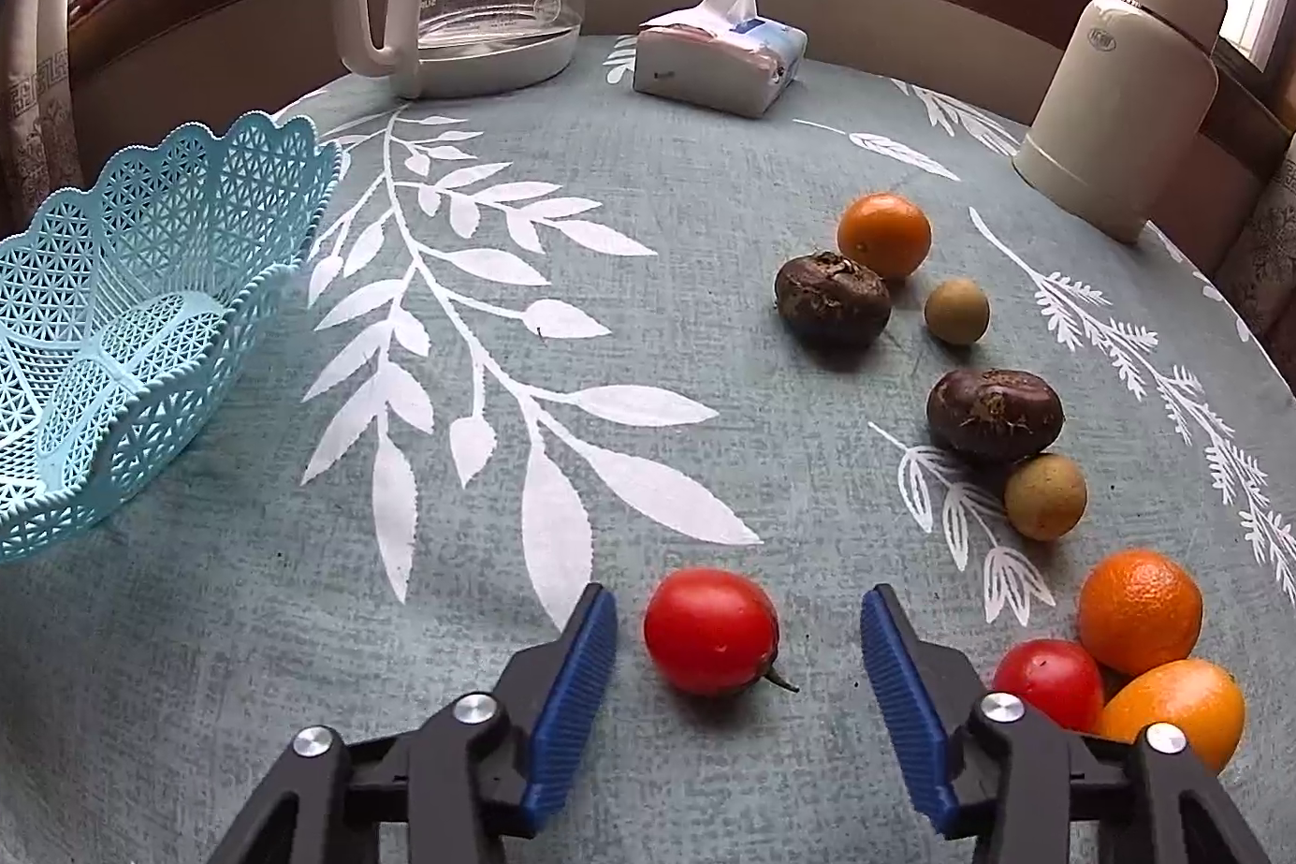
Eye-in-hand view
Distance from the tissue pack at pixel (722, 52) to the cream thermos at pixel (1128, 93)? Around 11.4 inches.
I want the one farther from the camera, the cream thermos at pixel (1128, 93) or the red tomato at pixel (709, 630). The cream thermos.
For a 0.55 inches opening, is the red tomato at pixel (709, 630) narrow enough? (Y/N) N.
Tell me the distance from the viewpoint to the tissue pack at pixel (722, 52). Around 11.6 inches.
